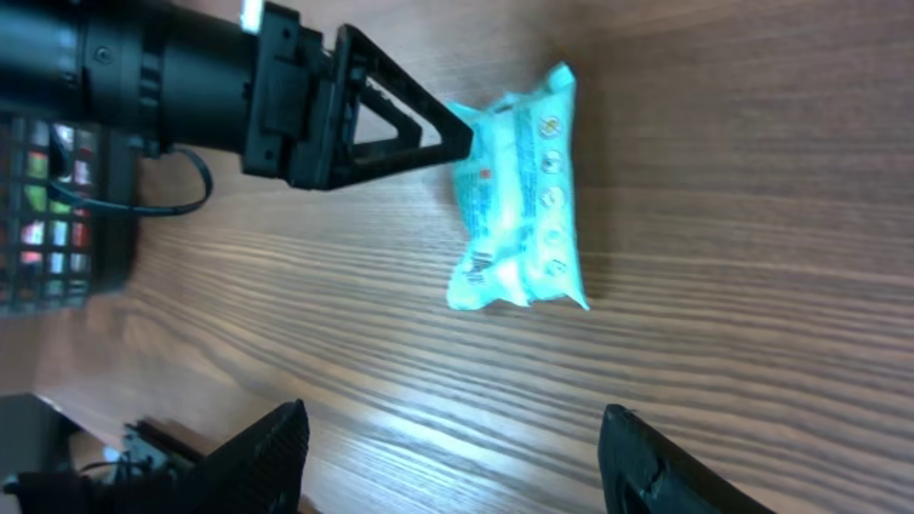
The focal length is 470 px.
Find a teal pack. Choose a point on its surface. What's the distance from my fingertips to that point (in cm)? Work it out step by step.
Where the fingertips would meet: pixel (451, 425), depth ≈ 9.5 cm
Teal pack: pixel (519, 266), depth ≈ 25.0 cm
Forward = object depth - fingertip depth = 25.0 - 9.5 = 15.5 cm
Right of the fingertips ≈ 3.6 cm
Down from the fingertips ≈ -2.9 cm
Distance = √(forward² + right² + down²) = √(15.5² + 3.6² + (-2.9)²) = 16.2 cm
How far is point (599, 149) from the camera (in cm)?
25.5
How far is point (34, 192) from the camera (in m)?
0.493
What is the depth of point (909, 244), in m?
0.184
